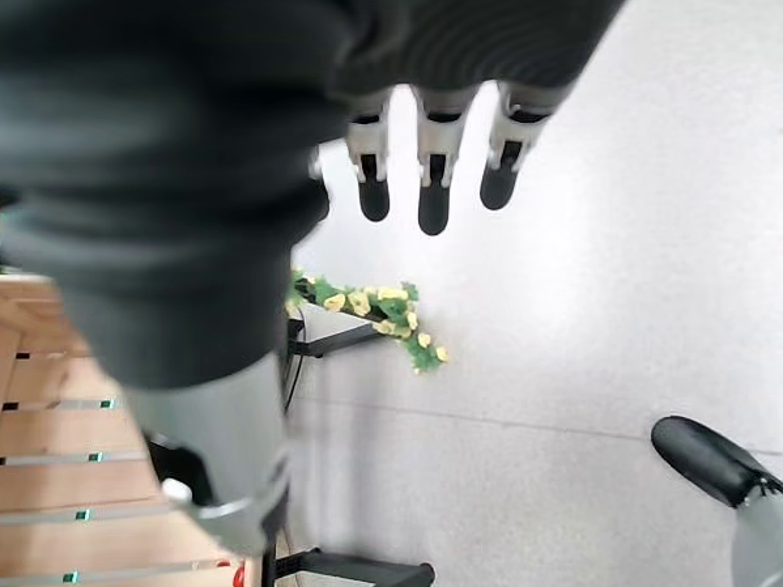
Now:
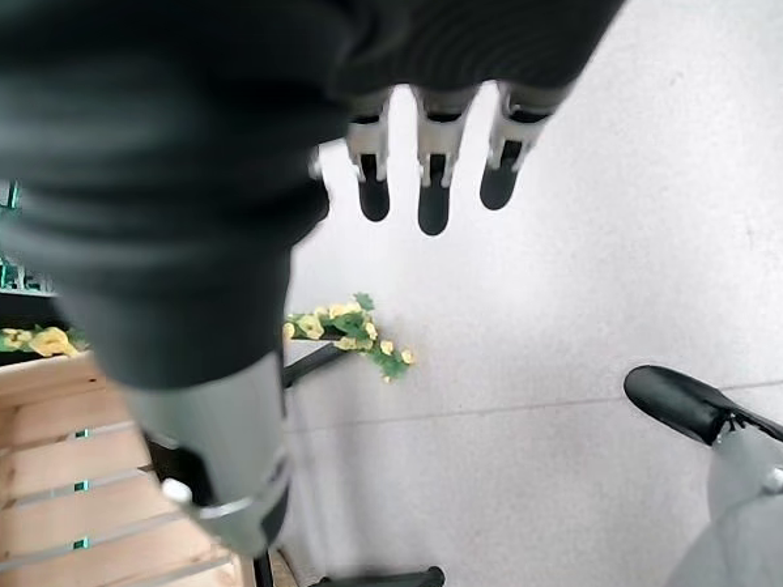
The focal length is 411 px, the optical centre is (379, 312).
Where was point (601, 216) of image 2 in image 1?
[676, 253]
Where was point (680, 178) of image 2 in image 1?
[769, 230]
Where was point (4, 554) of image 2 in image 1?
[39, 450]
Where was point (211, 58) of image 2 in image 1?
on the gripper
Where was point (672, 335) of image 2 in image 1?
[725, 388]
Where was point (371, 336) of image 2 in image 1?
[411, 325]
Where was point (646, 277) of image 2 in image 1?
[710, 324]
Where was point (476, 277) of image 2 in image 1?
[529, 290]
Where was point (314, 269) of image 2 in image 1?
[365, 251]
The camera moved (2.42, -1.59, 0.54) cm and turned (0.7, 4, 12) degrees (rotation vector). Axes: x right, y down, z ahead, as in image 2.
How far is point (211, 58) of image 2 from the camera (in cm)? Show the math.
Match in image 1: it moves with the camera, so can't triangulate
Depth ≈ 4.7 cm
